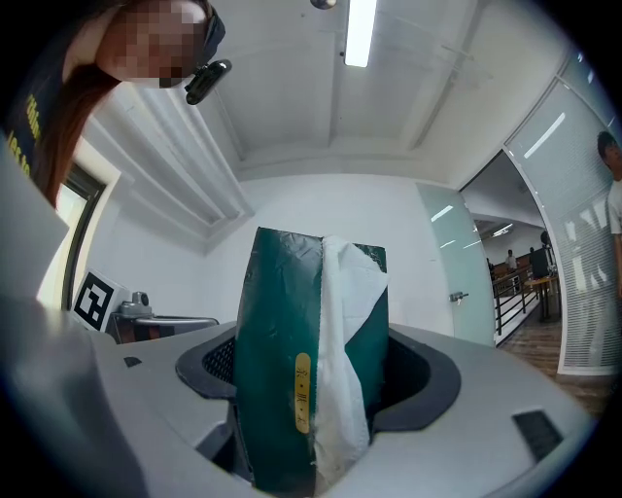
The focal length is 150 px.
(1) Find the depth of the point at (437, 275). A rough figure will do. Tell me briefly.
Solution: Roughly 1.2 meters from the viewpoint.
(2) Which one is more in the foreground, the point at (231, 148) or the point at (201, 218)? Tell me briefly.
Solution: the point at (201, 218)
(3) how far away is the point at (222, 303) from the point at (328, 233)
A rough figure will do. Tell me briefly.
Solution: Approximately 1.2 meters.
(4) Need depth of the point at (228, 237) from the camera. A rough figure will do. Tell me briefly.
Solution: 1.3 meters from the camera.
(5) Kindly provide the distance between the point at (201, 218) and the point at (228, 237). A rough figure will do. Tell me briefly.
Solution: approx 0.4 meters
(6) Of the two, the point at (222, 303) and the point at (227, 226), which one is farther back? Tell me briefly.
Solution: The point at (227, 226) is deeper.
